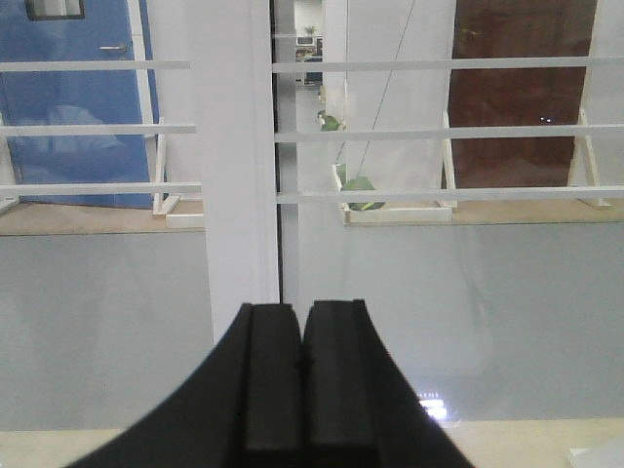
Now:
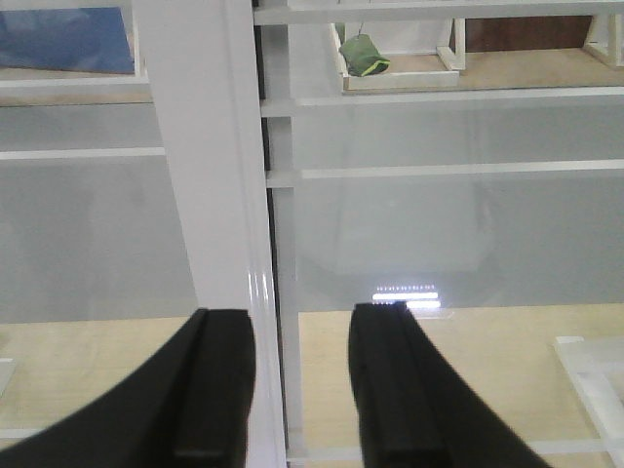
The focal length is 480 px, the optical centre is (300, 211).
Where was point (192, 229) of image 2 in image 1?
[213, 240]
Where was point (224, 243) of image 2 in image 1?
[239, 254]
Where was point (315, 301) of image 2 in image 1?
hidden
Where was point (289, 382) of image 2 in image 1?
hidden
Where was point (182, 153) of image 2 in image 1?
[212, 170]
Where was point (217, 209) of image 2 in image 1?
[236, 221]
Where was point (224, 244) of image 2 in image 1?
[239, 254]
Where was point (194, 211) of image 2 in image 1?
[216, 222]
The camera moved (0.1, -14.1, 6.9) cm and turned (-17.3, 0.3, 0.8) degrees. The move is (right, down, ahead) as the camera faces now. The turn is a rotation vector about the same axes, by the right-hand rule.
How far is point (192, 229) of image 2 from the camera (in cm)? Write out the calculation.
Same point in image 1: (213, 240)
Lens distortion: small
With the camera's turn undone = (213, 240) rotated by (17.3, -0.3, -0.8) degrees = (207, 94)
Shift in y = 94 - 229 = -135 px
Pixels from centre = 94 - 211 = -117 px
Depth = (focal length * move down - pixels from centre * move ahead) / shift = (480 * (-14.1) - (-117) * 6.9) / (-135) = (-6768 - (-807.3)) / (-135) = -5960.7 / (-135) = 44.2 cm
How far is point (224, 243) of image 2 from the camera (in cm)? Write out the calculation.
Same point in image 1: (239, 254)
Lens distortion: small
With the camera's turn undone = (239, 254) rotated by (17.3, -0.3, -0.8) degrees = (235, 108)
Shift in y = 108 - 243 = -135 px
Pixels from centre = 108 - 211 = -103 px
Depth = (focal length * move down - pixels from centre * move ahead) / shift = (480 * (-14.1) - (-103) * 6.9) / (-135) = (-6768 - (-710.7)) / (-135) = -6057.3 / (-135) = 44.9 cm
